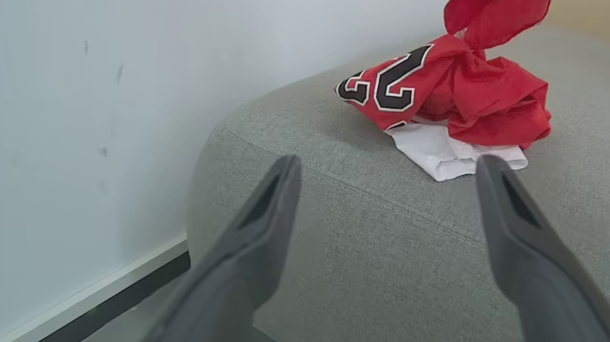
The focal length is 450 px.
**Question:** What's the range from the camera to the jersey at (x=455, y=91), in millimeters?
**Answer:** 383 mm

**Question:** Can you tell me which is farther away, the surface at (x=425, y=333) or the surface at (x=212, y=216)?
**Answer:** The surface at (x=212, y=216)

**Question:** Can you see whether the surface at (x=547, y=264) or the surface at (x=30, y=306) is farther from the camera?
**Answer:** The surface at (x=30, y=306)

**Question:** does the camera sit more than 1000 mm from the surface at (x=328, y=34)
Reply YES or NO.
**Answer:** NO

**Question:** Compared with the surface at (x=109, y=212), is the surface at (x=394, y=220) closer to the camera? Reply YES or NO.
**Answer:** YES

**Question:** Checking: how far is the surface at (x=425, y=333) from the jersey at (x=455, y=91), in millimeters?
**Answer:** 221 mm

